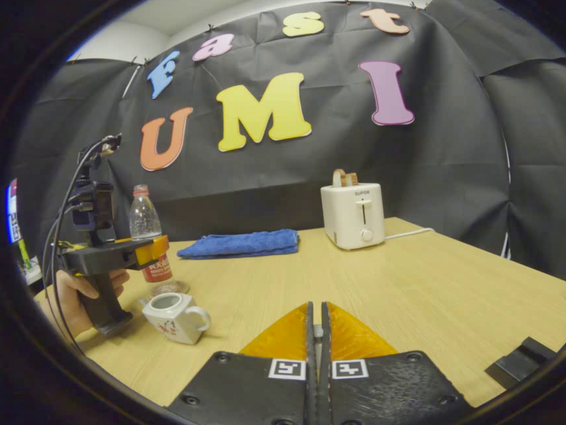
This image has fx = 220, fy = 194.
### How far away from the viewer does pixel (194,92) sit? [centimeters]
85.8 cm.

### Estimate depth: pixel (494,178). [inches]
21.4 in.

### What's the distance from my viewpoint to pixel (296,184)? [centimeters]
77.6 cm.

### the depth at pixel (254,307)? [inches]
11.9 in.

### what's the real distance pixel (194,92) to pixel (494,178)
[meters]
1.435 m.

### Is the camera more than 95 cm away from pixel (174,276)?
No.

